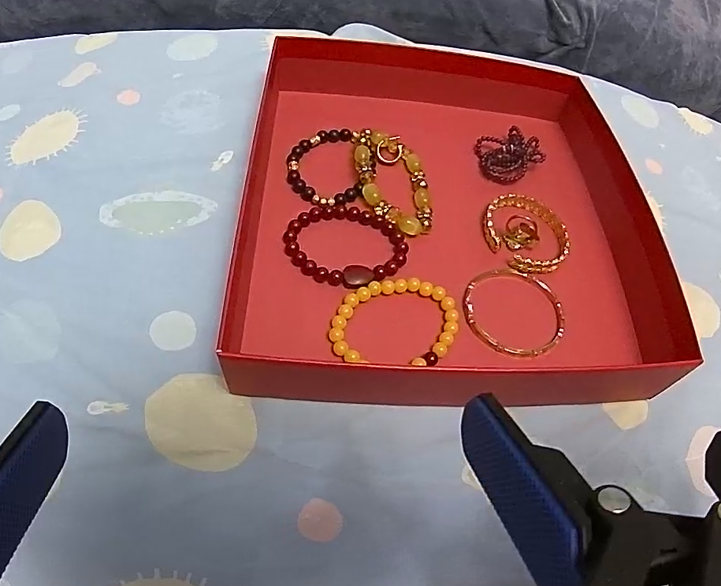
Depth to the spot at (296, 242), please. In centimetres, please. 26.2
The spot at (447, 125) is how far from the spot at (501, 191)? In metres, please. 0.069
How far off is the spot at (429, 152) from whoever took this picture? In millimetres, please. 323
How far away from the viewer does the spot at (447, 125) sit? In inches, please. 13.5
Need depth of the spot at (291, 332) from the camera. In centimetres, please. 24.0
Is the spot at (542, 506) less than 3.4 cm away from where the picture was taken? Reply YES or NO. NO
